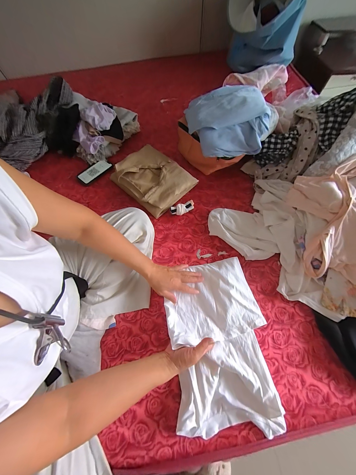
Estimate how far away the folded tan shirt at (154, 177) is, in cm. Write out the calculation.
Edge pixels: (127, 156), (179, 200)
Real size ~ 27.1 cm
Size in pixels = sqrt((179 - 127)**2 + (200 - 156)**2) = 68 px
Focal length ~ 180 px
Distance = focal length * real size / size in pixels = 180 * 27.1 / 68 = 71.7 cm
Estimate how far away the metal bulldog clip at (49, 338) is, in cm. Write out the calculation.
Edge pixels: (37, 314), (37, 365)
Real size ~ 7.9 cm
Size in pixels = 365 - 314 = 51 px
Distance = focal length * real size / size in pixels = 180 * 7.9 / 51 = 27.9 cm
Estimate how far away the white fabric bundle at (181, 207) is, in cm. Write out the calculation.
Edge pixels: (170, 212), (194, 203)
Real size ~ 9.4 cm
Size in pixels = sqrt((194 - 170)**2 + (212 - 203)**2) = 26 px
Distance = focal length * real size / size in pixels = 180 * 9.4 / 26 = 65.1 cm
